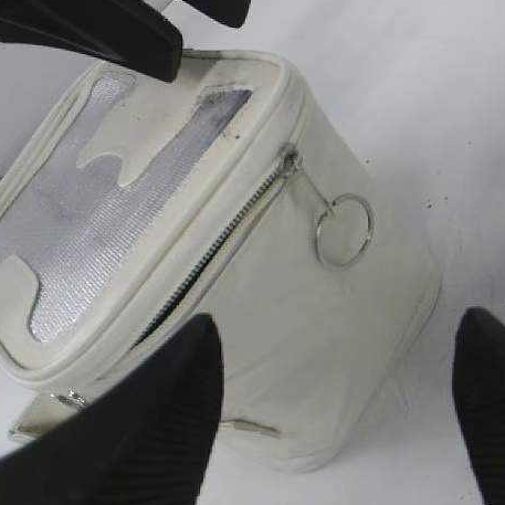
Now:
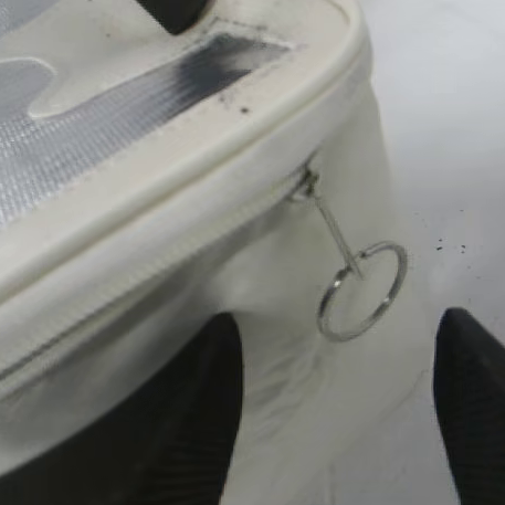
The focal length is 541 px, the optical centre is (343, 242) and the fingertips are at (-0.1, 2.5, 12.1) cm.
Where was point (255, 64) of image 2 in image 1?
[236, 108]
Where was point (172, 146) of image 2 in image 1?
[206, 169]
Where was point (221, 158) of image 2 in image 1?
[232, 165]
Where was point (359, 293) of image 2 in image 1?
[352, 236]
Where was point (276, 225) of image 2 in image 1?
[277, 194]
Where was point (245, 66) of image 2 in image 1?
[230, 111]
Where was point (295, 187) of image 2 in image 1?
[281, 167]
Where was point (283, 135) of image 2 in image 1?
[261, 140]
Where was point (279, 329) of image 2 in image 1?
[299, 269]
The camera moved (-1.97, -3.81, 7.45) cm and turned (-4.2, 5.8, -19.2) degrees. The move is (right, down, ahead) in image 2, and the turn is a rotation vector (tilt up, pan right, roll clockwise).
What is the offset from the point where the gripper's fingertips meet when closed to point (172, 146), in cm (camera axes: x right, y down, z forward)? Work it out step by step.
Match in image 1: (206, 169)
Lens distortion: small
With the camera's turn undone = (206, 169) rotated by (4.2, -5.8, 19.2) degrees = (185, 74)
Parallax in y = 74 − 146 = -72 px
Pixels from centre = 74 − 242 = -168 px
Depth = (focal length × move down − pixels from centre × move ahead) ÷ parallax = (541 × (-3.81) − (-168) × 7.45) ÷ (-72) = (-2061.21 − (-1251.6)) ÷ (-72) = -809.61 ÷ (-72) = 11.2 cm
Right of the camera = (x − centre x) × depth ÷ focal length = (172 − 343) × 11.2 ÷ 541 = -3.5 cm
Down from the camera = (y − centre y) × depth ÷ focal length = (146 − 242) × 11.2 ÷ 541 = -2.0 cm
From the fingertips = (right, down, depth) − fingertips = (-3.5, -2.0, 11.2) − (-0.1, 2.5, 12.1) = (-3.4, -4.5, -0.9) cm
Between the fingers? no
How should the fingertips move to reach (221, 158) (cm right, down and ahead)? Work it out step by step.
Match in image 1: (232, 165)
Lens distortion: small
With the camera's turn undone = (232, 165) rotated by (4.2, -5.8, 19.2) degrees = (212, 79)
Parallax in y = 79 − 158 = -79 px
Pixels from centre = 79 − 242 = -163 px
Depth = (focal length × move down − pixels from centre × move ahead) ÷ parallax = (541 × (-3.81) − (-163) × 7.45) ÷ (-79) = (-2061.21 − (-1214.35)) ÷ (-79) = -846.86 ÷ (-79) = 10.7 cm
Right of the camera = (x − centre x) × depth ÷ focal length = (221 − 343) × 10.7 ÷ 541 = -2.4 cm
Down from the camera = (y − centre y) × depth ÷ focal length = (158 − 242) × 10.7 ÷ 541 = -1.7 cm
From the fingertips = (right, down, depth) − fingertips = (-2.4, -1.7, 10.7) − (-0.1, 2.5, 12.1) = (-2.3, -4.2, -1.4) cm
Between the fingers? no
